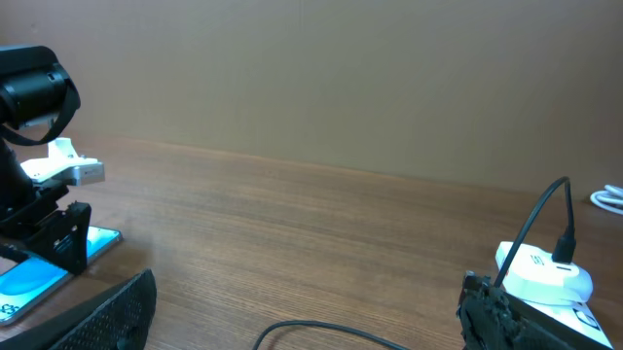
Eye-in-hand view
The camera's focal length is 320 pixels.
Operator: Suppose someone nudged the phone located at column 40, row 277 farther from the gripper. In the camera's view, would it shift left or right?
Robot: Left
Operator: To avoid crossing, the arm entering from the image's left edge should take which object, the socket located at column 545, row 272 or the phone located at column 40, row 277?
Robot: The phone
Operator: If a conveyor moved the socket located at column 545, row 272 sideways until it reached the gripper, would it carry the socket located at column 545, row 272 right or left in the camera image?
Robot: Left
